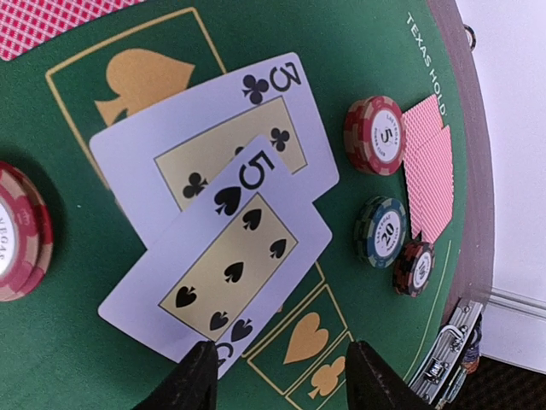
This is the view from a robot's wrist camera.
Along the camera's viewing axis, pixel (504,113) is 30.1 centimetres out.
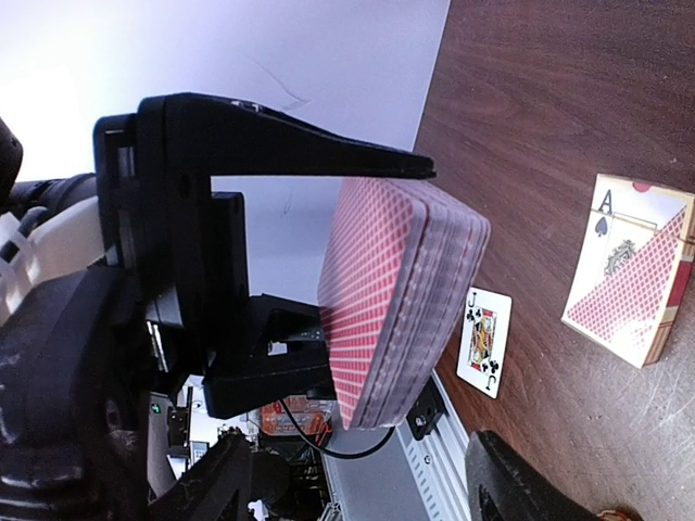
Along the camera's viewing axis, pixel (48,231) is 7.2 centimetres out.
